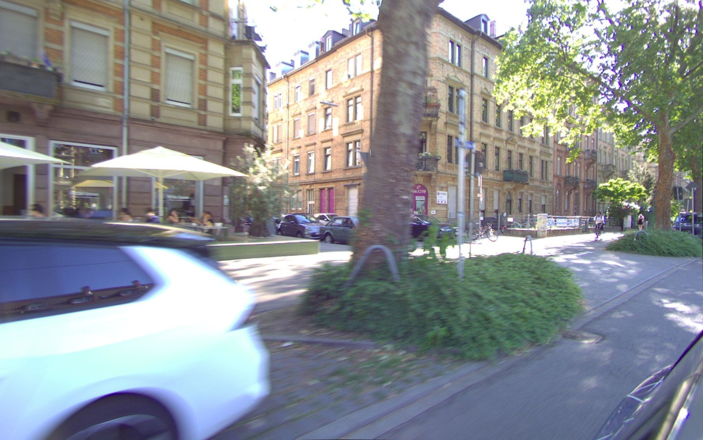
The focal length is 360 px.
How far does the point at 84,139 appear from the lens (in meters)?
12.5

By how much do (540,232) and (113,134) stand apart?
73.4ft

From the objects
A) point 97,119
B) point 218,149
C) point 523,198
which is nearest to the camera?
point 97,119

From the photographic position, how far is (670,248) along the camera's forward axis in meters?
14.7

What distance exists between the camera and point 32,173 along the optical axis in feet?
38.3

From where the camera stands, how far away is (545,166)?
3831cm

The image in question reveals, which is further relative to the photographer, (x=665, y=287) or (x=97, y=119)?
(x=97, y=119)

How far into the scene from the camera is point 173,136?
14248 millimetres

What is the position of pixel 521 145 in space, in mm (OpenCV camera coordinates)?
(16182, -6306, 33657)

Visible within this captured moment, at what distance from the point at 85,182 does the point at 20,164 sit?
7.91 m

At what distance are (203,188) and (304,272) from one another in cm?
883

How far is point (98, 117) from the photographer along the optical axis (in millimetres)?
12569

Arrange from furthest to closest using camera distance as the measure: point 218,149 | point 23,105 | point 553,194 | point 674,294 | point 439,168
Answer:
point 553,194 → point 439,168 → point 218,149 → point 23,105 → point 674,294

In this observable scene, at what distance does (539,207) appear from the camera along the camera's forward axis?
36.5 meters

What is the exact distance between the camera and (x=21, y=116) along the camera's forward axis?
1144cm

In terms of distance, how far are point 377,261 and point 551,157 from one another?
41.0 meters

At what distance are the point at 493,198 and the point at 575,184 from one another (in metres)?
17.6

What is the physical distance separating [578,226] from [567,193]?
1738cm

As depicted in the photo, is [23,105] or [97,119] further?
[97,119]

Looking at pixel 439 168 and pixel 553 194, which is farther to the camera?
pixel 553 194

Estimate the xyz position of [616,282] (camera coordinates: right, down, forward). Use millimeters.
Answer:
(6128, 1462, 8260)

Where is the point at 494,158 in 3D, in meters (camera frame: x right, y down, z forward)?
(12.36, -4.65, 30.51)

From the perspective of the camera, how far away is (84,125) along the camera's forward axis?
12494mm
